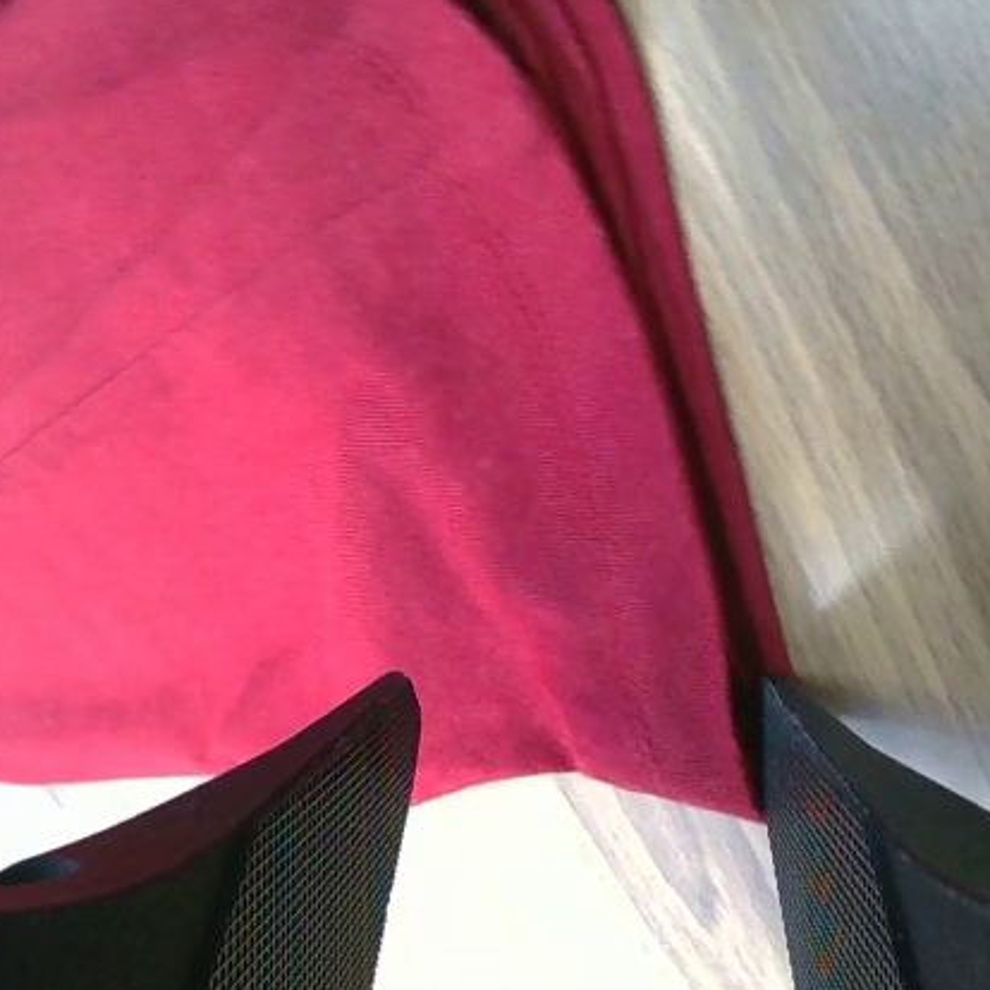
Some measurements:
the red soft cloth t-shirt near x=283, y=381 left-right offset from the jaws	2.2 inches to the left
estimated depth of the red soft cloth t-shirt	6.8 inches
